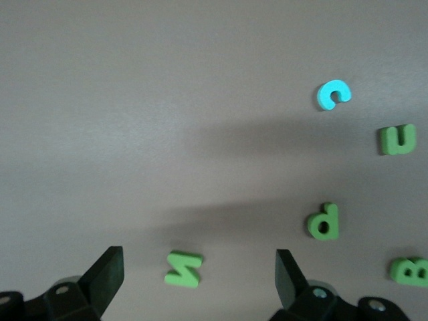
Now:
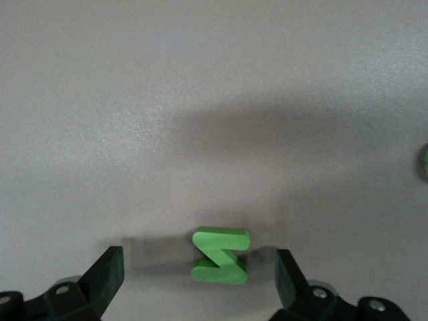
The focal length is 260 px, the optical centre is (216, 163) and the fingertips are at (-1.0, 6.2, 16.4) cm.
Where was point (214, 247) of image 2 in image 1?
[180, 264]
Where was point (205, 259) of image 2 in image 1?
[173, 271]
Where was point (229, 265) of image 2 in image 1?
[187, 276]
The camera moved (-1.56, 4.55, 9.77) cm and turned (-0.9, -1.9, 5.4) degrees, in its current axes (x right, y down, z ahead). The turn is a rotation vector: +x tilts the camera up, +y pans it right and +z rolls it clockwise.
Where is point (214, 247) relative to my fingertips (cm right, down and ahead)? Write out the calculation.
Match in image 1: (180, 264)
Lens distortion: small
Without the rotation = (180, 264) rotated by (0.9, 1.9, -5.4) degrees = (198, 261)
Parallax in x = 198 - 214 = -16 px
Pixels from centre = 198 - 216 = -18 px
Depth = (focal length × move right - pixels from centre × move ahead) / parallax = (260 × (-1.56) - (-18) × 9.77) / (-16) = (-405.6 - (-175.86)) / (-16) = -229.74 / (-16) = 14.4 cm
Right of the camera = (x - centre x) × depth / focal length = (214 - 216) × 14.4 / 260 = -0.1 cm
Down from the camera = (y - centre y) × depth / focal length = (247 - 163) × 14.4 / 260 = 4.7 cm
From the fingertips = (right, down, depth) - fingertips = (-0.1, 4.7, 14.4) - (-1.0, 6.2, 16.4) = (0.9, -1.5, -2.0) cm
If I closed now, would that point be between the fingertips? maybe
